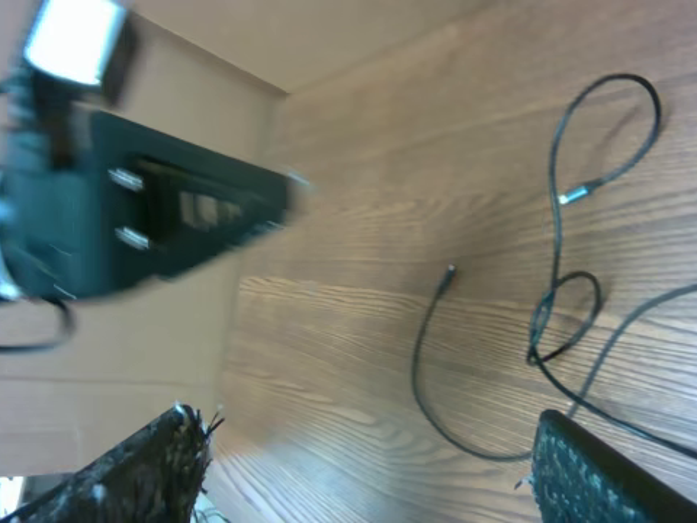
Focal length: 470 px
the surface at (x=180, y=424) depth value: 0.084 metres.
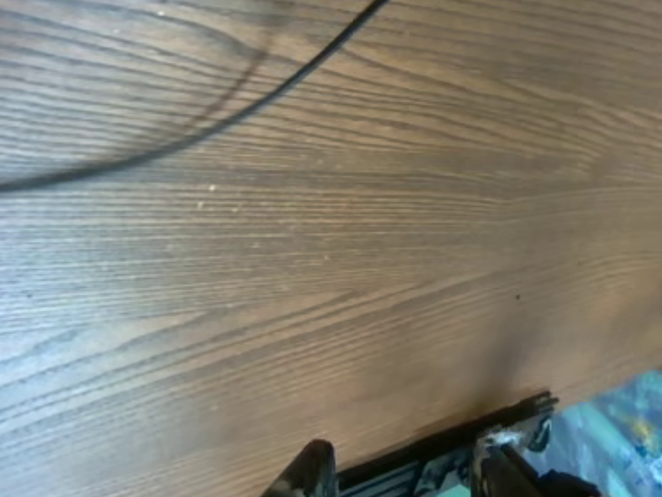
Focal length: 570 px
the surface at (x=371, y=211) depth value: 0.382 metres.
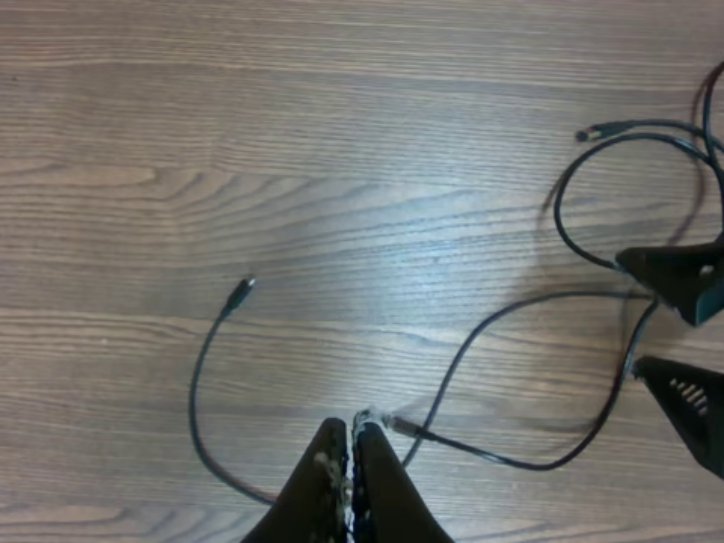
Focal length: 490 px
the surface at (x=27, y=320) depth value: 0.404 metres.
